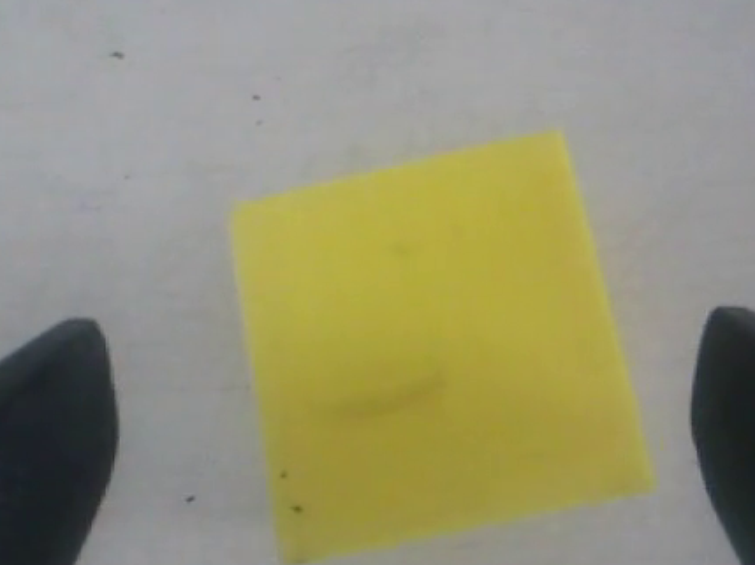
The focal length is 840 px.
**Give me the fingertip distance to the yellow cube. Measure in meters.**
0.023 m.

